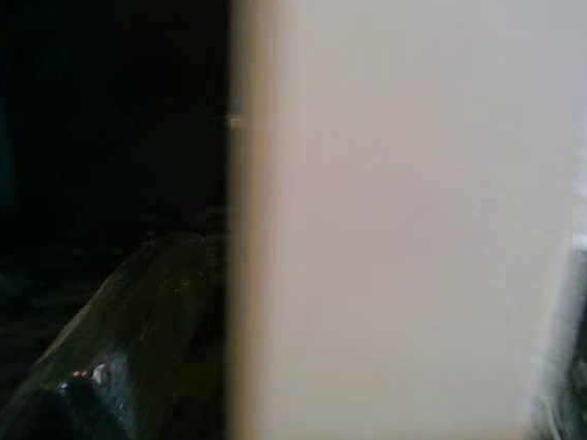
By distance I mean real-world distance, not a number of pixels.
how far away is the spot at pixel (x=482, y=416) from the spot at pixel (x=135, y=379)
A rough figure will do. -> 5 centimetres
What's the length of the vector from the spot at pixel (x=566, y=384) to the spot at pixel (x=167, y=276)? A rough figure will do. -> 7 centimetres
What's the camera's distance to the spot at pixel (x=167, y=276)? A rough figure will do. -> 8 centimetres
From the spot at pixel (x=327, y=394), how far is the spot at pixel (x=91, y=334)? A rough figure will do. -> 4 centimetres
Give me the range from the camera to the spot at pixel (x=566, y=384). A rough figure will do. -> 7 centimetres
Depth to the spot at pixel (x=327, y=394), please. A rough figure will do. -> 6 centimetres
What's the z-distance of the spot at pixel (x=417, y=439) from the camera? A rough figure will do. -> 6 centimetres
